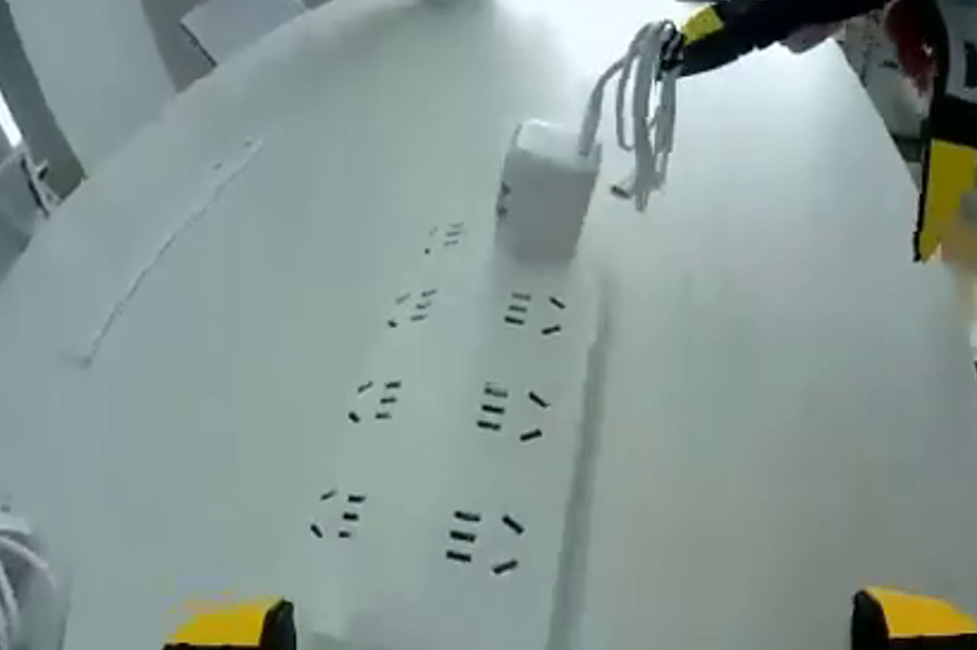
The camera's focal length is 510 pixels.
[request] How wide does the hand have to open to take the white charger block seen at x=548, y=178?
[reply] 3.3 cm.
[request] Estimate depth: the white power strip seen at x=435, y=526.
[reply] 14.2 cm.
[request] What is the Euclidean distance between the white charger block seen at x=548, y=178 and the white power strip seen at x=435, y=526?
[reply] 12.4 cm.
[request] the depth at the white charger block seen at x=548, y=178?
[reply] 17.3 cm.
